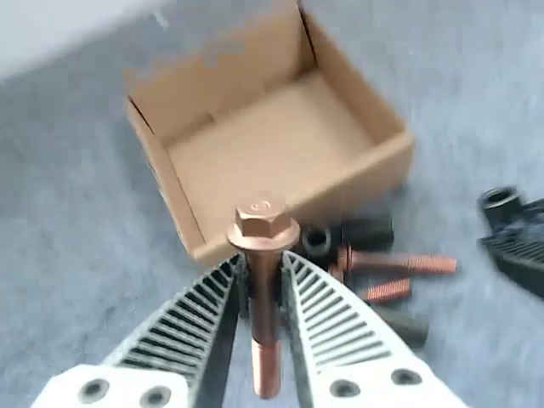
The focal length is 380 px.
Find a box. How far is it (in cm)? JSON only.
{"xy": [170, 183], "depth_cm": 28.2}
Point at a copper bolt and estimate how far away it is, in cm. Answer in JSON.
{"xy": [265, 327], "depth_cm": 13.0}
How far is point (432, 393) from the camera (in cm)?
7.1
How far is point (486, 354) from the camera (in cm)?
22.2
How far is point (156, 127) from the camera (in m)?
0.314
